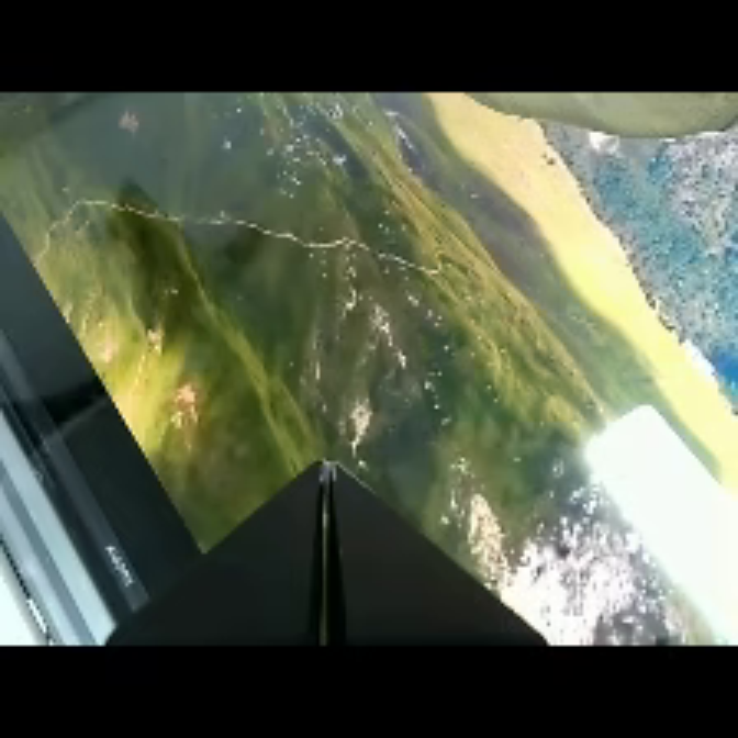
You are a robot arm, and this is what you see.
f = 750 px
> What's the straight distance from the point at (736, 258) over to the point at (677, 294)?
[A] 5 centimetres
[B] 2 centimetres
[A]
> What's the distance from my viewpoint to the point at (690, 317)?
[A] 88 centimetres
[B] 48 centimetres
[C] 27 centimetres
[B]
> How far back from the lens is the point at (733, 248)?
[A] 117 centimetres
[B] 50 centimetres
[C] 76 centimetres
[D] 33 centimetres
[B]
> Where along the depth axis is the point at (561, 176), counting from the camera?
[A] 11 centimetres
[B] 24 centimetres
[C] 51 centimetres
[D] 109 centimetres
[C]
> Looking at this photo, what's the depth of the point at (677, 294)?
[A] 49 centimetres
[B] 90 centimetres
[A]
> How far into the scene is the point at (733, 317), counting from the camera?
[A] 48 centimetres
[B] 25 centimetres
[A]
